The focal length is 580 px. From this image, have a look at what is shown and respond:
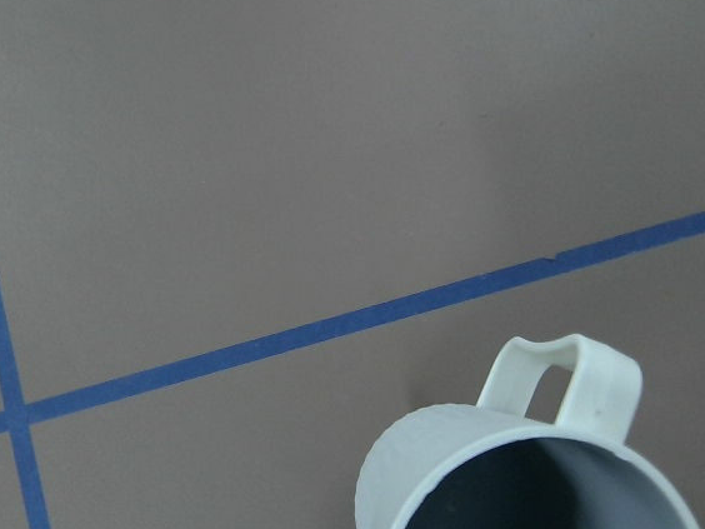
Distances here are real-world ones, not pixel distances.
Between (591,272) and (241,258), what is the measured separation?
6.59 inches

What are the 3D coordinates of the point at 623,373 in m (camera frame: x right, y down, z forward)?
(0.079, 0.032, 0.172)

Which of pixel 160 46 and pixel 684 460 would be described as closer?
pixel 684 460

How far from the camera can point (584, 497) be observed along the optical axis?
7.84 inches

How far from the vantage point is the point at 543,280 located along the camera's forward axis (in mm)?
279

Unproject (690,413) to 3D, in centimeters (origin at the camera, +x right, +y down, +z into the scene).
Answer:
(15.5, 6.8, 27.0)

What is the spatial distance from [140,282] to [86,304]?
0.029 m

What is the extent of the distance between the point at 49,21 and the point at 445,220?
0.754ft

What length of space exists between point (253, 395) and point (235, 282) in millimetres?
55

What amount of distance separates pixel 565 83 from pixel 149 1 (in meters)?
0.216

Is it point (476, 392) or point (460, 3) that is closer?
point (476, 392)

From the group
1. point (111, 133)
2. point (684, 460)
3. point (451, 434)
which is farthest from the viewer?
point (111, 133)

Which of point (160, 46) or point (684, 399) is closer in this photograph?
point (684, 399)

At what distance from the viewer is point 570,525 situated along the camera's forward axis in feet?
0.674

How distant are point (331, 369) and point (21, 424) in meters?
0.152

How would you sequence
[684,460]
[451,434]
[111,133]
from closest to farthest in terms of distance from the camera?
[451,434] → [684,460] → [111,133]

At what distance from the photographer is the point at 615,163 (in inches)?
11.20

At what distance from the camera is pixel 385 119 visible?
0.289 metres

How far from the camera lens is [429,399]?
27.3cm

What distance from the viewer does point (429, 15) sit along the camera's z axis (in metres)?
0.295

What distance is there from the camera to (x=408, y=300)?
0.278 m

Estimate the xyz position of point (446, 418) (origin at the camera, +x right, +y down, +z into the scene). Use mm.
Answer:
(35, 57, 215)

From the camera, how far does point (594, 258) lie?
0.280m
